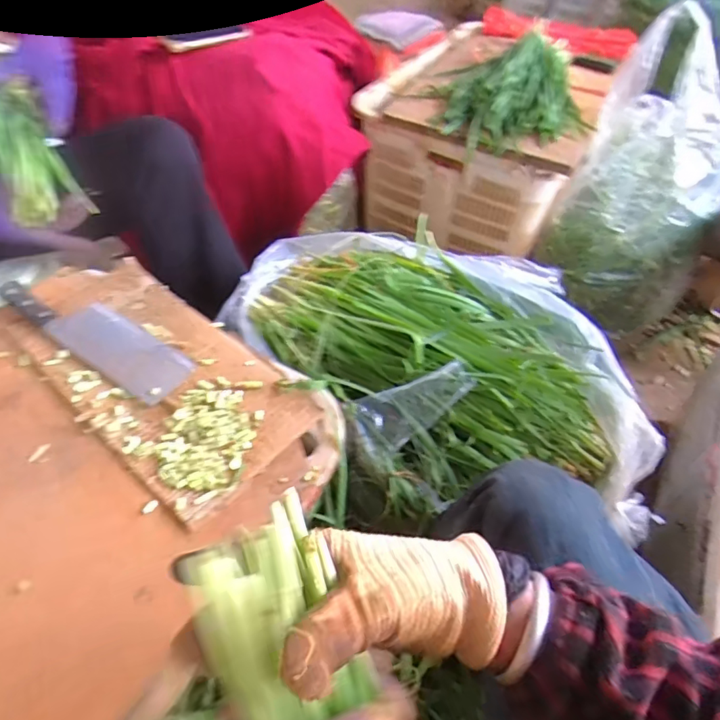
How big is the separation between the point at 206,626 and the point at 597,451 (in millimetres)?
545

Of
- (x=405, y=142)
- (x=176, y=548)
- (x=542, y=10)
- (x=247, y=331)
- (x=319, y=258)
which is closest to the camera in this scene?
(x=176, y=548)

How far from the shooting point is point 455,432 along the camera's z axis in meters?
0.628

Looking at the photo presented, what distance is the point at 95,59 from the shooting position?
91.2 centimetres

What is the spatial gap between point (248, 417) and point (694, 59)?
35.87 inches

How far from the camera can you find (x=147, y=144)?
28.59 inches

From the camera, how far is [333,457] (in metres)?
0.549

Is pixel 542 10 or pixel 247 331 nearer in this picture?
pixel 247 331

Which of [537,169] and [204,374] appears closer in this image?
[204,374]

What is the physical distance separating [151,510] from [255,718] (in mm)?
289

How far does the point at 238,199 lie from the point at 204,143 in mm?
111

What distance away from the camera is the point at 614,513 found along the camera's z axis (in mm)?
569

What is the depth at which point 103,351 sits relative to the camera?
593 mm

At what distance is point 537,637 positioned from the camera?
0.270 m

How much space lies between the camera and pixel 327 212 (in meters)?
1.096

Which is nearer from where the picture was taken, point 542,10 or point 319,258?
point 319,258

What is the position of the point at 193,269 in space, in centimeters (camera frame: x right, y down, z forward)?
(-26.1, -14.2, 82.8)

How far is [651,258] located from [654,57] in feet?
1.095

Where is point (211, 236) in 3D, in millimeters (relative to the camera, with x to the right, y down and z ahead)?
(-233, -194, 827)

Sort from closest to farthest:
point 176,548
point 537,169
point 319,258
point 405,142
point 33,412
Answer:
point 176,548 < point 33,412 < point 319,258 < point 537,169 < point 405,142

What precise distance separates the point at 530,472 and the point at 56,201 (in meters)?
0.679

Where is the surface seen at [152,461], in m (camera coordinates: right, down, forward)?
(-0.201, 0.099, 0.511)

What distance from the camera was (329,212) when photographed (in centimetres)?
110.1
